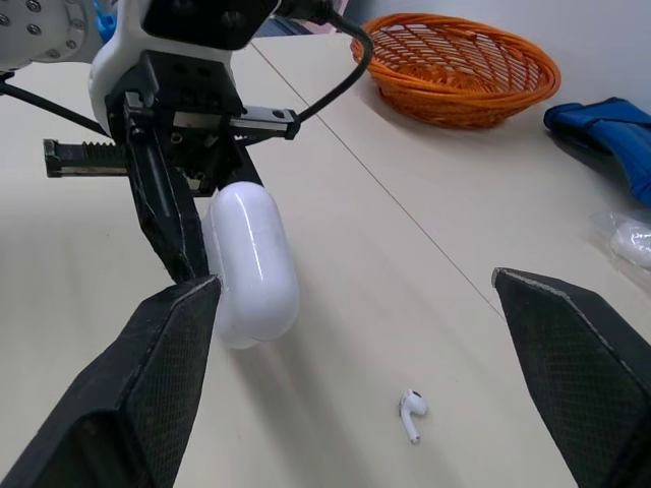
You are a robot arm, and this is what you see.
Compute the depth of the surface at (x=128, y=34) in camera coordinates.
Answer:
148mm
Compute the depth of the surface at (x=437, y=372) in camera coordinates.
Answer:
283mm
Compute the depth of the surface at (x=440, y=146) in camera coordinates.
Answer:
497mm
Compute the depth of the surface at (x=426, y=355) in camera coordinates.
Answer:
292mm
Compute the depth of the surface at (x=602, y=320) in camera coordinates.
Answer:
68mm
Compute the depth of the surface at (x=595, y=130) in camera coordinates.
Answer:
469mm
